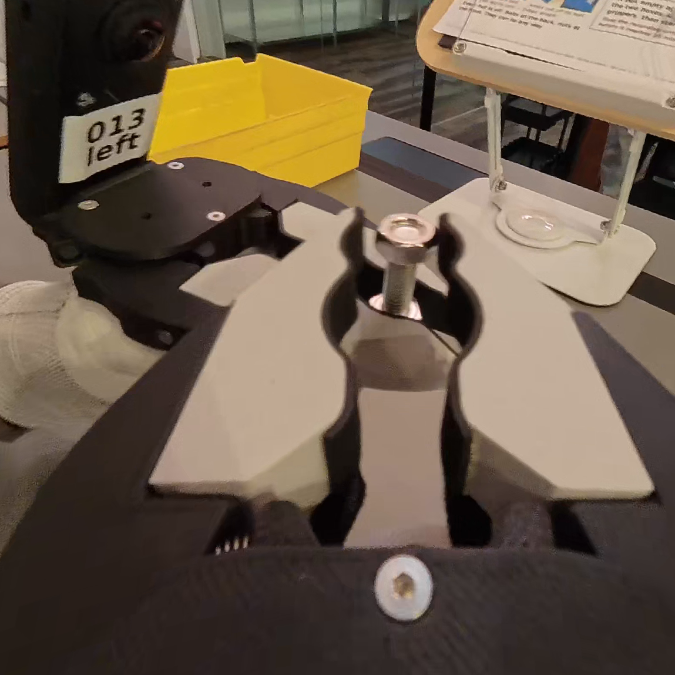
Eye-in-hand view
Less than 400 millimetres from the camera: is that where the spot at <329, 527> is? yes
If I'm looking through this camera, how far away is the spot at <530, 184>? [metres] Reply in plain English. From the lens, the spot at <530, 184> is about 0.563 metres away.
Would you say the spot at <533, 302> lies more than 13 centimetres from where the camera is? no
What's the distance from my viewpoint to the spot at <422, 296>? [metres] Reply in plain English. From the lens, the spot at <422, 296> is about 0.162 metres away.
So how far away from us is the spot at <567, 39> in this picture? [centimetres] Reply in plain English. From where the picture was taken, the spot at <567, 39> is about 34.4 centimetres away.
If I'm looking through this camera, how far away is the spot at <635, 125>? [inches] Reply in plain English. Looking through the camera, the spot at <635, 125> is about 12.5 inches away.
